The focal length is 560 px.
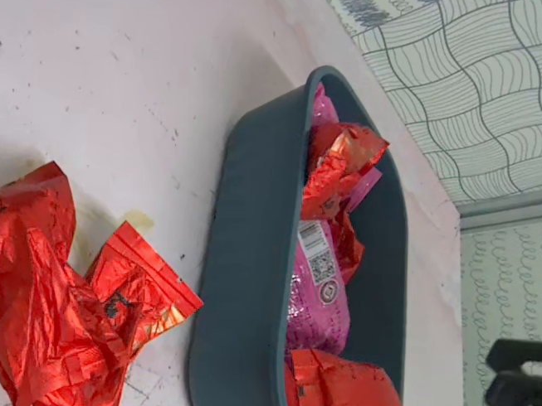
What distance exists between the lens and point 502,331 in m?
0.909

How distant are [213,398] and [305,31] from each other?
35.9cm

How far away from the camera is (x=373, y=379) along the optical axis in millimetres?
344

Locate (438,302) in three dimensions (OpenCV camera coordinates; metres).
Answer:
(0.188, 0.119, 0.776)

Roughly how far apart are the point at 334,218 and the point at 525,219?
0.610 metres

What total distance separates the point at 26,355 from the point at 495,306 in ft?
2.754

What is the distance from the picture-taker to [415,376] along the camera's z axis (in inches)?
25.97

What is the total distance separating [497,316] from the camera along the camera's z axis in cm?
92.3

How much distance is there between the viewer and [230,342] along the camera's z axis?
1.000ft

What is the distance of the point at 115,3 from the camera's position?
0.328 meters

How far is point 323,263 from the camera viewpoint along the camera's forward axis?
38.3 centimetres

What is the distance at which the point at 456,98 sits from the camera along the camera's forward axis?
80.0 cm

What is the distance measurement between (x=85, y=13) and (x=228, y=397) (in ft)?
0.683

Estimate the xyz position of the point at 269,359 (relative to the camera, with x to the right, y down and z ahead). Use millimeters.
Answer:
(-2, 72, 284)

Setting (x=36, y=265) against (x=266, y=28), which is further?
(x=266, y=28)

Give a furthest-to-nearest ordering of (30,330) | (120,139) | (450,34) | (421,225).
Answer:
(421,225) → (450,34) → (120,139) → (30,330)

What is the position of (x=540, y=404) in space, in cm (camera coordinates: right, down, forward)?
(12.5, 9.6, 32.6)

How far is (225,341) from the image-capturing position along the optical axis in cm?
30.8

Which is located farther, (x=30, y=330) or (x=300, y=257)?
(x=300, y=257)

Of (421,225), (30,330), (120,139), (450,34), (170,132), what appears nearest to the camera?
(30,330)

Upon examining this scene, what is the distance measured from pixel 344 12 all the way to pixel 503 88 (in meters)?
0.215

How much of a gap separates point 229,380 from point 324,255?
0.116 meters

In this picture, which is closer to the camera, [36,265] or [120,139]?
[36,265]
